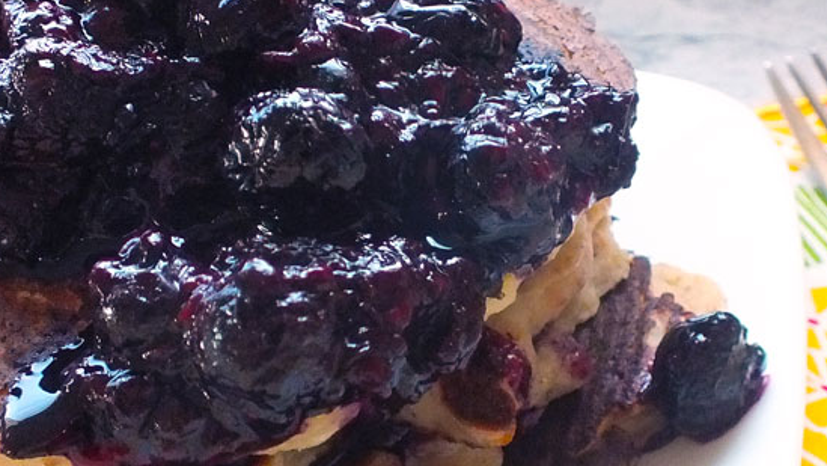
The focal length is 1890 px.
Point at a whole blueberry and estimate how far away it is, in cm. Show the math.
Position in the image: (297, 142)
Edges: (229, 145), (368, 142)
Apparent span = sqrt((368 - 229)^2 + (145 - 142)^2) = 139 px
Real span ≈ 1.4 cm
Distance = focal length * real span / apparent span = 1890 * 1.4 / 139 = 19.0 cm
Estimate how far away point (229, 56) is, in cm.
20.0
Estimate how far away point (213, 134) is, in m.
0.197
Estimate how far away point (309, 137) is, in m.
0.189
